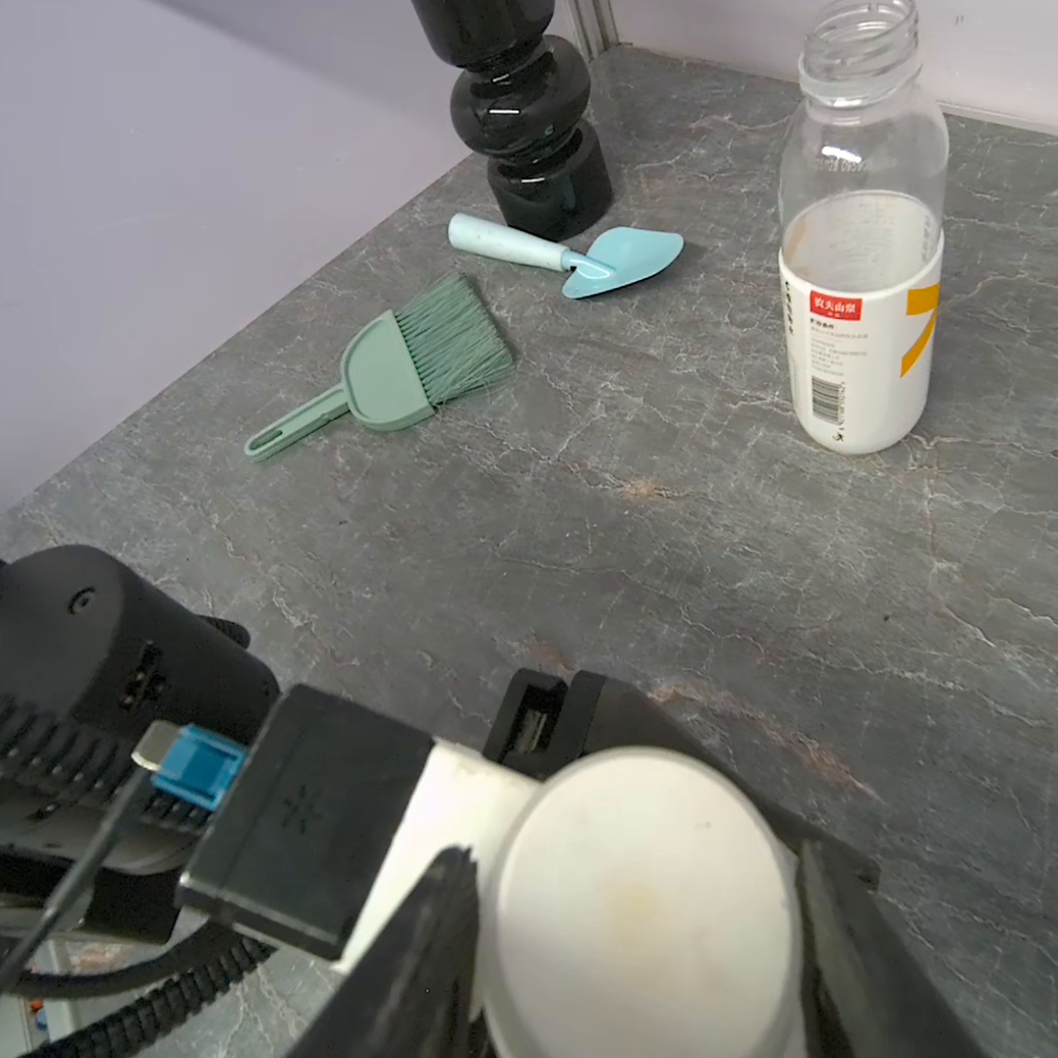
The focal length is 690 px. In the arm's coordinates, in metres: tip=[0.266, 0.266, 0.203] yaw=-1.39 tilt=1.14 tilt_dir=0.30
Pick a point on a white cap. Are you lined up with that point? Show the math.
White cap: pixel (639, 921)
Going straight down, the gripper lands at: (632, 894)
Gap right in the picture ≈ 0.005 m
Gap up in the picture ≈ -0.005 m
Picture right, in the arm's axes = (cos(yaw), sin(yaw)) = (cos(-1.39), sin(-1.39)) = (0.180, -0.984)
Picture up, in the arm's axes = (-sin(yaw), cos(yaw)) = (0.984, 0.180)
Move = gap right · picture right + gap up · picture up = 0.005 · (0.180, -0.984) + (-0.005) · (0.984, 0.180) = (-0.004, -0.006) m
Target = tip + move = (0.266, 0.266) + (-0.004, -0.006) = (0.262, 0.260) m
Length of the move = √((-0.004)² + (-0.006)²) = 0.007 m
Lined up (within 0.02 m)? 0.007 < 0.02, so yes
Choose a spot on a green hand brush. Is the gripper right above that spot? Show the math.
Green hand brush: pixel (430, 352)
Going straight down, the gripper lands at: (632, 894)
Gap right in the picture ≈ -0.197 m
Gap up in the picture ≈ 0.359 m
Picture right, in the arm's axes = (cos(yaw), sin(yaw)) = (cos(-1.39), sin(-1.39)) = (0.180, -0.984)
Picture up, in the arm's axes = (-sin(yaw), cos(yaw)) = (0.984, 0.180)
Move = gap right · picture right + gap up · picture up = -0.197 · (0.180, -0.984) + 0.359 · (0.984, 0.180) = (0.318, 0.258) m
Target = tip + move = (0.266, 0.266) + (0.318, 0.258) = (0.584, 0.524) m
Length of the move = √(0.318² + 0.258²) = 0.409 m
Lined up (within 0.02 m)? 0.409 ≥ 0.02, so no
